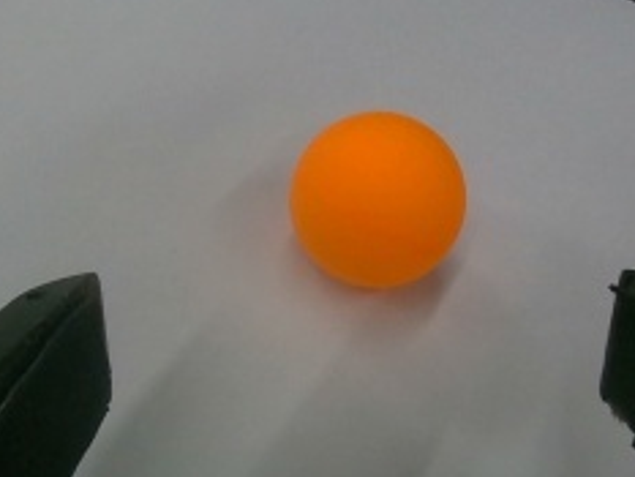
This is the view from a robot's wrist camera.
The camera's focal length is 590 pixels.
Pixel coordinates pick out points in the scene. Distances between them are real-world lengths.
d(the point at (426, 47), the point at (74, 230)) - 14.2 cm.
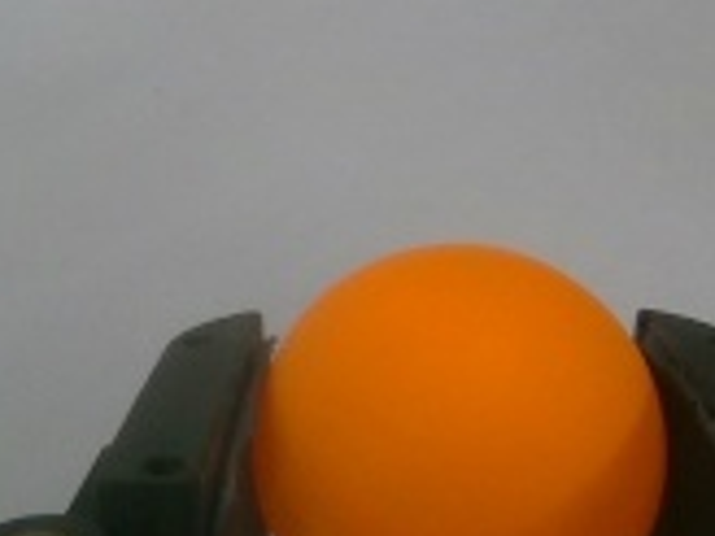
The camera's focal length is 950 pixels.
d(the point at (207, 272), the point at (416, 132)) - 6.3 cm.
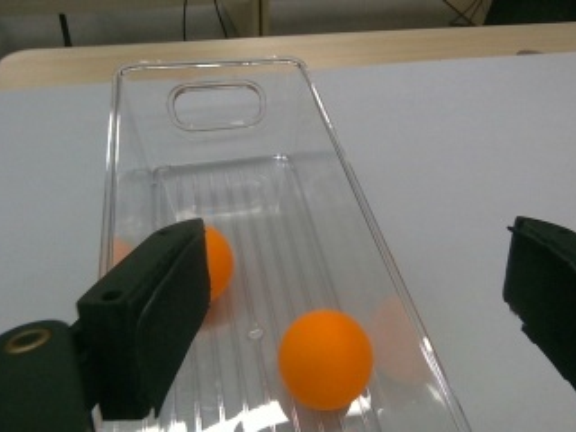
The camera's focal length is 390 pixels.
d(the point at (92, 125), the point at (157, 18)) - 139.9 cm.
